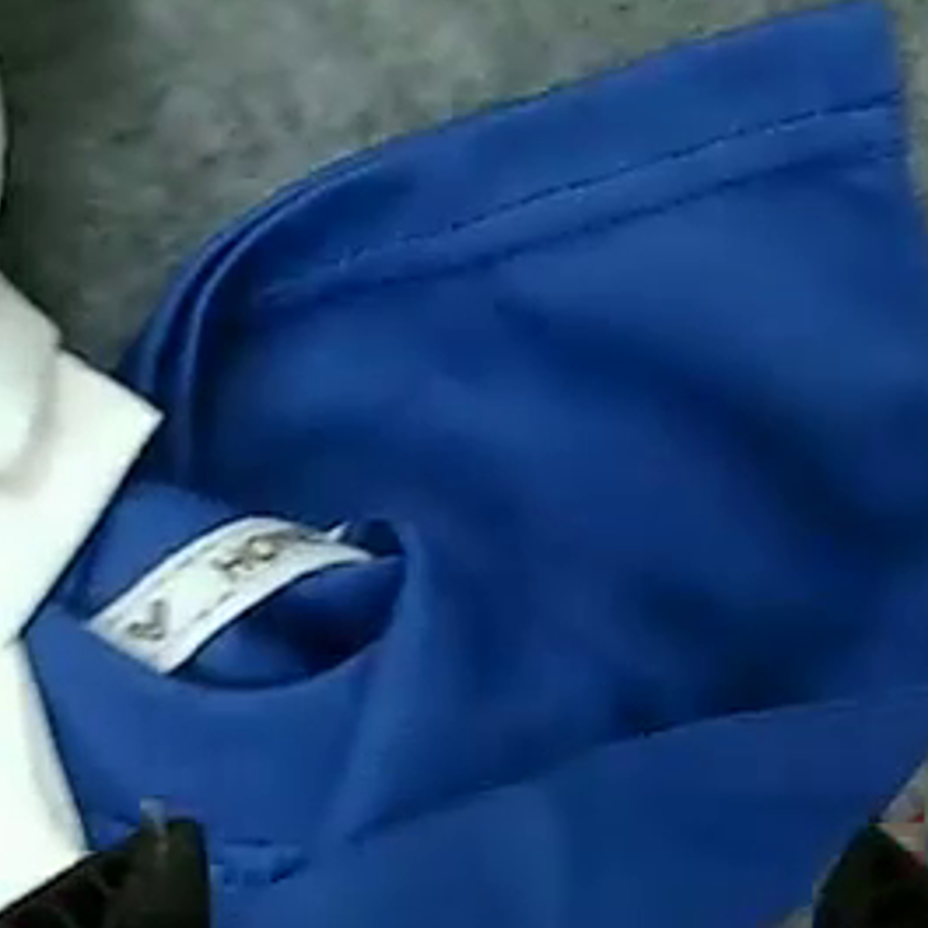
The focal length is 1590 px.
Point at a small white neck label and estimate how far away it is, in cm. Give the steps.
Location: (232, 586)
Opposite edges: (200, 541), (241, 614)
Span in the image = sqrt((241 - 200)^2 + (614 - 541)^2) = 84 px
Actual span ≈ 1.0 cm
Distance = focal length * actual span / span in the image = 1590 * 1.0 / 84 = 18.9 cm
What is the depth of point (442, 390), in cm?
20.0
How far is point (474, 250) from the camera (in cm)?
19.6
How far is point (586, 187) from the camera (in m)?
0.193
